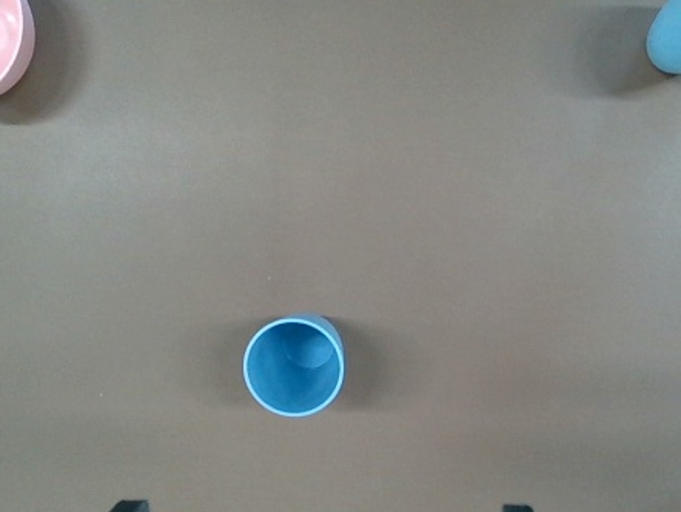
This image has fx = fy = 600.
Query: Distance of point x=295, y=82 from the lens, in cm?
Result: 55.8 cm.
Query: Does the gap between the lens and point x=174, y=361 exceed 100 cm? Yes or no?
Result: No.
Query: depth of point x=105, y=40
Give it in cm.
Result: 56.8 cm.
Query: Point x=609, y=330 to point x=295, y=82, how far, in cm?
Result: 37.4 cm.
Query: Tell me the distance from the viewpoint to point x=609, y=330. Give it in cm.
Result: 54.9 cm.
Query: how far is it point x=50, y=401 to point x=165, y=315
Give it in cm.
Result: 14.7 cm.
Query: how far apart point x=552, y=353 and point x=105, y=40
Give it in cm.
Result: 50.6 cm.
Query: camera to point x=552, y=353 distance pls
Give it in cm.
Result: 55.4 cm.
